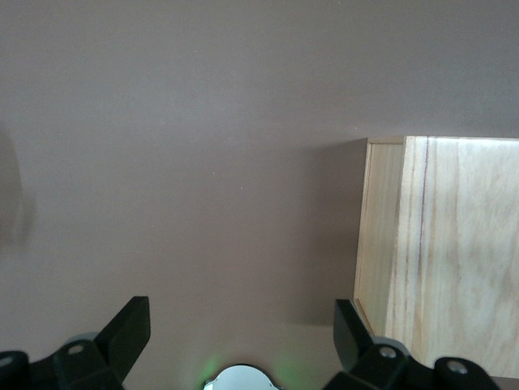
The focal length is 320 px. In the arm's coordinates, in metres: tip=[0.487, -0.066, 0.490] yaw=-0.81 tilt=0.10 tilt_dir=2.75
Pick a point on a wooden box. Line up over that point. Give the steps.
Wooden box: at (436, 279)
Where the gripper would land: (279, 197)
Offset right in the image ~ 0.229 m
Offset up in the image ~ -0.091 m
Image right, in the arm's axes = (cos(yaw), sin(yaw)) = (cos(-0.81), sin(-0.81)) = (0.689, -0.724)
Image up, in the arm's axes = (-sin(yaw), cos(yaw)) = (0.724, 0.689)
Move = offset right * image right + offset up * image up = 0.229 * (0.689, -0.724) + (-0.091) * (0.724, 0.689) = (0.092, -0.228) m
Goal = tip + move = (0.487, -0.066) + (0.092, -0.228) = (0.579, -0.294) m
Length of the move = sqrt(0.092**2 + (-0.228)**2) = 0.246 m
Lined up already (within 0.02 m)? 0.246 >= 0.02, so no
